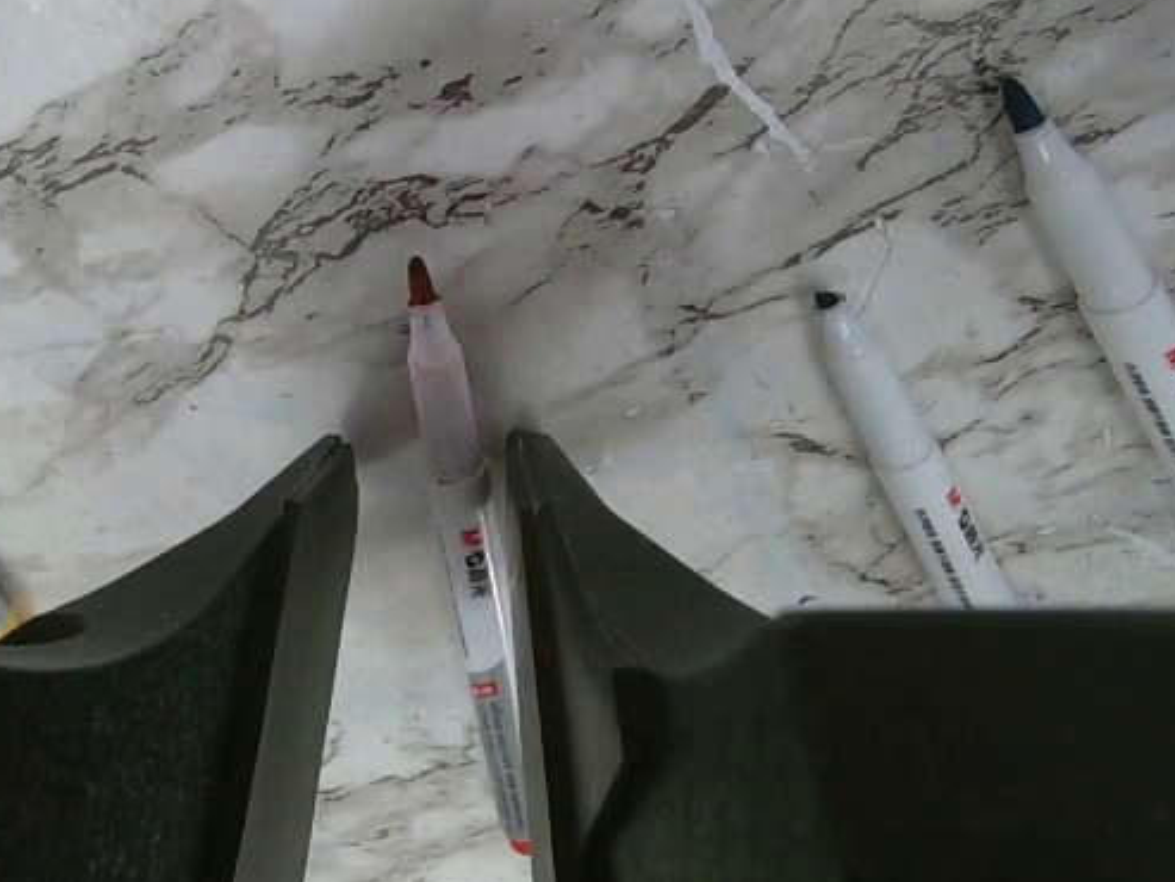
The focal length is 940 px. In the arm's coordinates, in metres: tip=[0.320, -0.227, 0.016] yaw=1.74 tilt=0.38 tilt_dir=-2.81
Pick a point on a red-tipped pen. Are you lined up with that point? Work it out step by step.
Red-tipped pen: pixel (420, 287)
Spot straight below the gripper: (428, 452)
Gap right in the image ~ -0.001 m
Gap up in the image ~ 0.030 m
Image right, in the arm's axes = (cos(yaw), sin(yaw)) = (cos(1.74), sin(1.74)) = (-0.168, 0.986)
Image up, in the arm's axes = (-sin(yaw), cos(yaw)) = (-0.986, -0.168)
Move = gap right * image right + gap up * image up = -0.001 * (-0.168, 0.986) + 0.030 * (-0.986, -0.168) = (-0.029, -0.006) m
Goal = tip + move = (0.320, -0.227) + (-0.029, -0.006) = (0.291, -0.233) m
Length of the move = sqrt((-0.029)**2 + (-0.006)**2) = 0.030 m
Lined up (within 0.02 m)? 0.030 >= 0.02, so no
